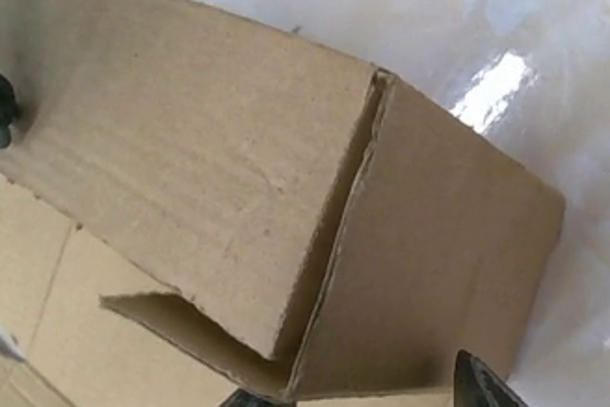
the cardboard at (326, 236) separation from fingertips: 0.045 m
